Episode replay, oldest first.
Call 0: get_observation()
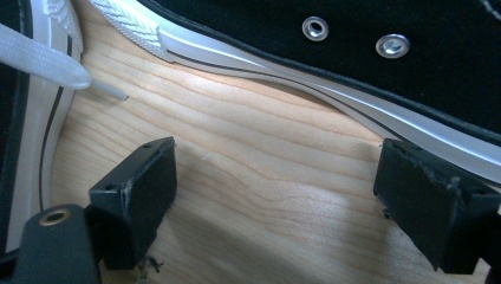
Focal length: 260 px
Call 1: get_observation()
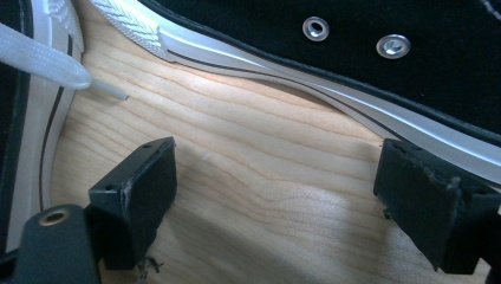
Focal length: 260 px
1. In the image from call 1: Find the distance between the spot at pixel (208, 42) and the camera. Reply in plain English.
From the lens, the spot at pixel (208, 42) is about 106 millimeters away.
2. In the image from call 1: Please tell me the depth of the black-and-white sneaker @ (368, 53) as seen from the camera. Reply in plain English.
The black-and-white sneaker @ (368, 53) is at a depth of 78 millimeters.
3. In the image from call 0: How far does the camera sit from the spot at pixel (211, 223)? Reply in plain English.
The spot at pixel (211, 223) appears at a camera distance of 106 millimeters.
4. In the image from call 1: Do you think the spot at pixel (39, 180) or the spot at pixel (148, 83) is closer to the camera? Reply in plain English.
When the spot at pixel (39, 180) and the spot at pixel (148, 83) are compared by distance to the camera, the closer is the spot at pixel (39, 180).
